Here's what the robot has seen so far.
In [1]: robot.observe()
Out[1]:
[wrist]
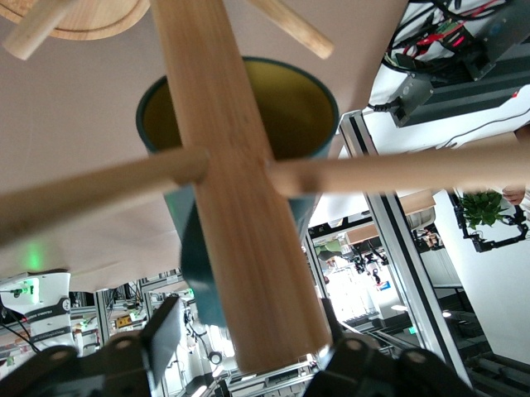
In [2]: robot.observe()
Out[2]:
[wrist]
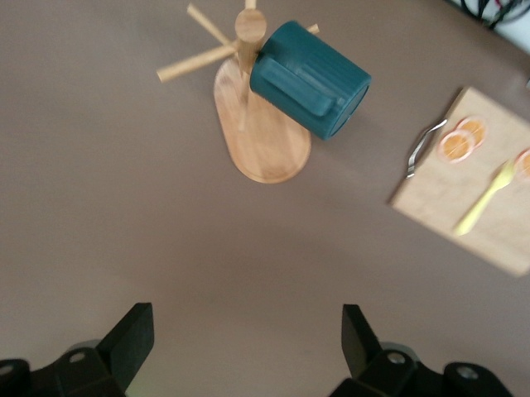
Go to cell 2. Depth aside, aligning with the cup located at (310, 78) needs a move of 47 mm to the right and 156 mm up.
